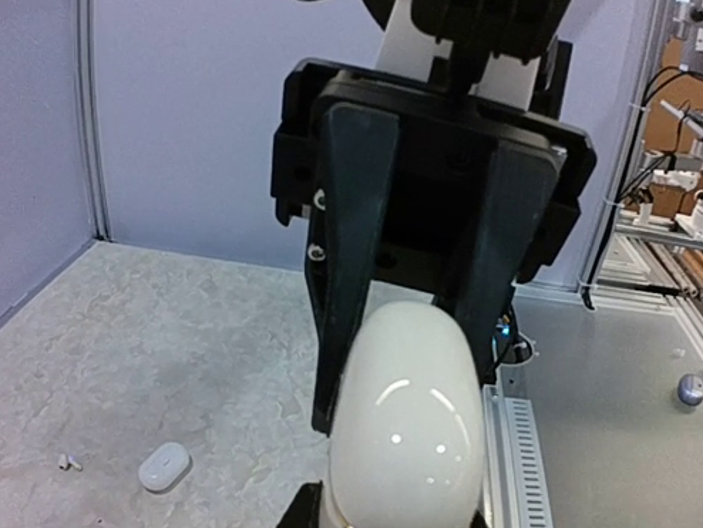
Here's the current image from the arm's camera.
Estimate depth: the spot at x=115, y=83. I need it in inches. 32.8 in
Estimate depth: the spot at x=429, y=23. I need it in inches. 4.4 in
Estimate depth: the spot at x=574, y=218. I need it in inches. 6.2 in
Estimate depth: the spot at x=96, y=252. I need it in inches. 34.9 in
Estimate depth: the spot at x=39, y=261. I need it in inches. 31.3 in
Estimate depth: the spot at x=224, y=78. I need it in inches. 31.7 in
